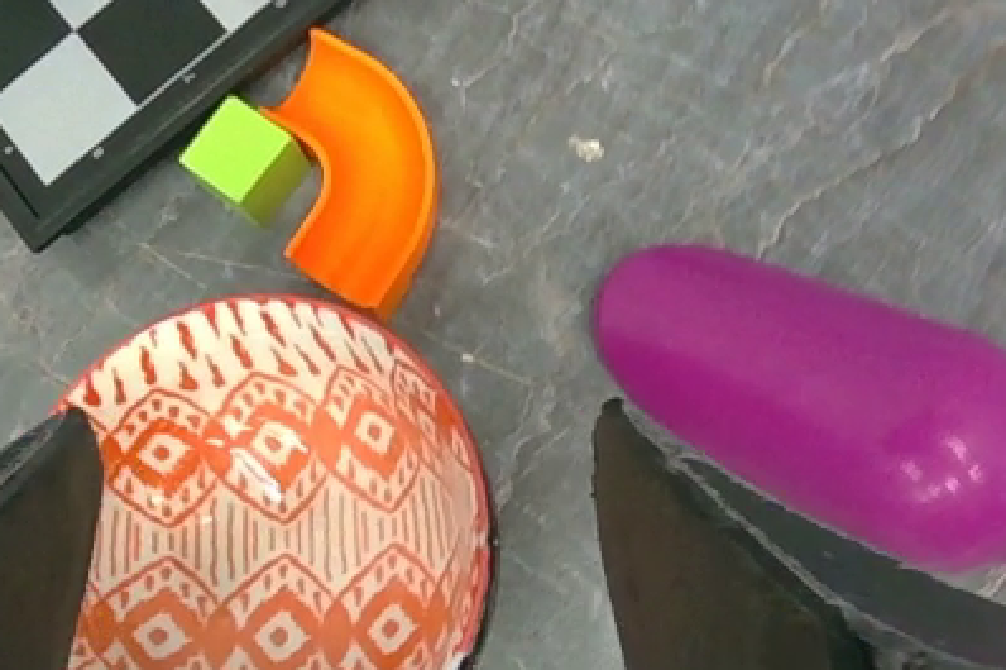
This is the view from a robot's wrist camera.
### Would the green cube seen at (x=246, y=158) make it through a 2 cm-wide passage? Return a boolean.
false

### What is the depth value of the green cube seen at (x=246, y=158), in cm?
about 31.1 cm

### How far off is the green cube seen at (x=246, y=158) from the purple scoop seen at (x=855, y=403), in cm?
about 17.2 cm

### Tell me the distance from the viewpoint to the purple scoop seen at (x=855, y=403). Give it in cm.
about 25.9 cm

